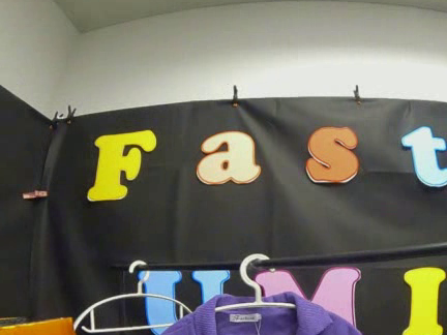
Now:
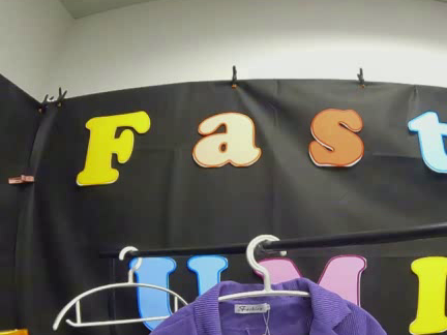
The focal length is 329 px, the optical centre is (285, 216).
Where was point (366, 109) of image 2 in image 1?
[362, 125]
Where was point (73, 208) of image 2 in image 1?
[85, 222]
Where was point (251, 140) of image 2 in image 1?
[252, 158]
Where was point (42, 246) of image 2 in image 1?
[56, 257]
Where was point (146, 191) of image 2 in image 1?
[153, 208]
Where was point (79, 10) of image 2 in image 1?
[85, 25]
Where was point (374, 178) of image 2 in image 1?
[369, 193]
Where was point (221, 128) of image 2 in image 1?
[223, 147]
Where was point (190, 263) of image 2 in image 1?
[195, 275]
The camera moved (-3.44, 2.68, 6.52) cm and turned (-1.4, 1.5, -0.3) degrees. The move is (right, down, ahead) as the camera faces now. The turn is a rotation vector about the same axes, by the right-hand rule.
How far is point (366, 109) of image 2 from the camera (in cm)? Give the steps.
Match in image 1: (362, 125)
Lens distortion: too large to triangulate
Estimated depth: about 113.2 cm
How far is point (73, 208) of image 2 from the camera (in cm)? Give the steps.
Match in image 1: (85, 222)
Lens distortion: too large to triangulate
Estimated depth: about 97.6 cm
